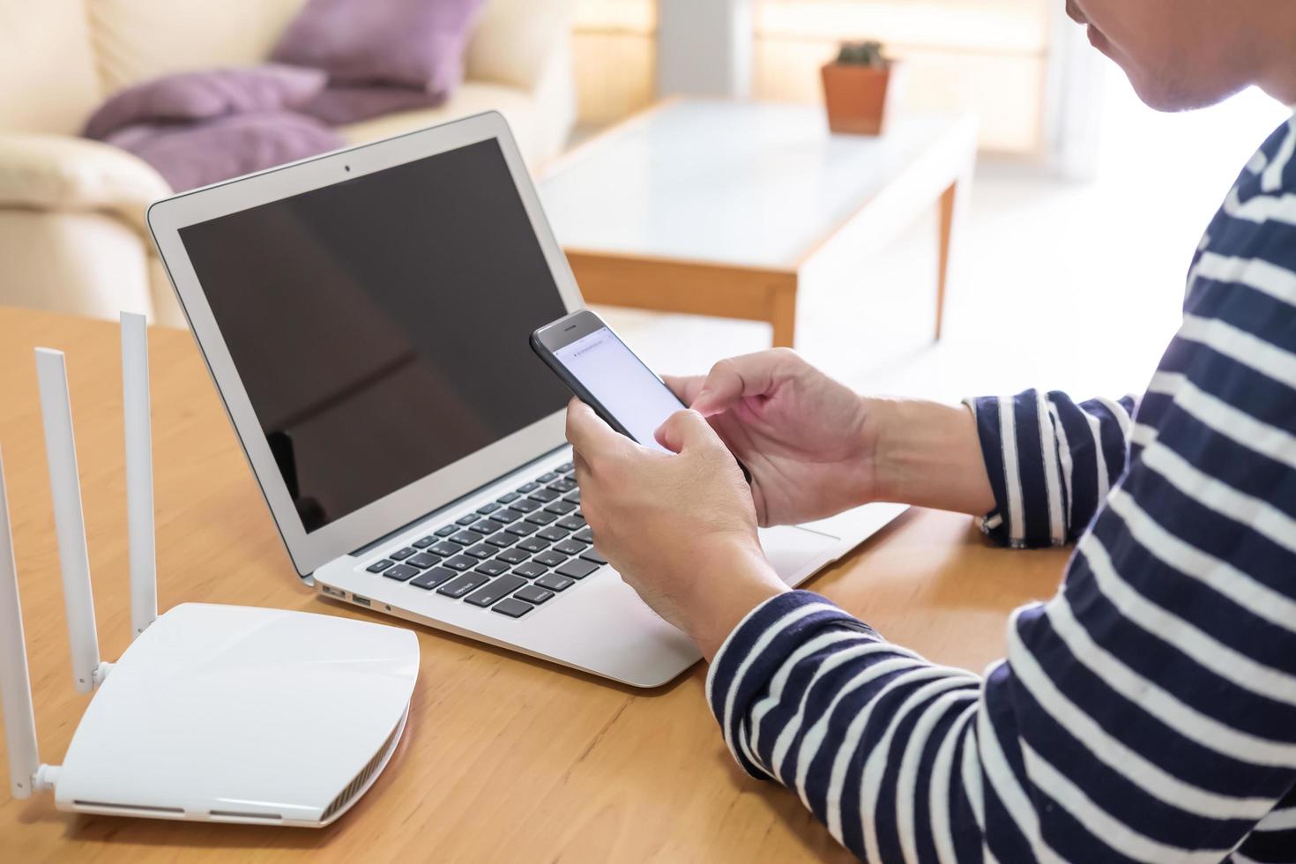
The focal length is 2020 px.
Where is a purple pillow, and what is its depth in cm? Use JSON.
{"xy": [207, 94], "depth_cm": 288.6}
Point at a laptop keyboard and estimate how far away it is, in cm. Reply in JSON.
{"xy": [503, 551], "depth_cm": 109.6}
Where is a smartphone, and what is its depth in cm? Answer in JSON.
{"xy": [607, 375], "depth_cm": 110.6}
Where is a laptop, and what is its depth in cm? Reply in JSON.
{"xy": [422, 392], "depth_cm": 115.7}
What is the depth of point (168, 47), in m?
3.100
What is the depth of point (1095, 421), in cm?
112.4
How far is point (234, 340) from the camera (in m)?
1.075
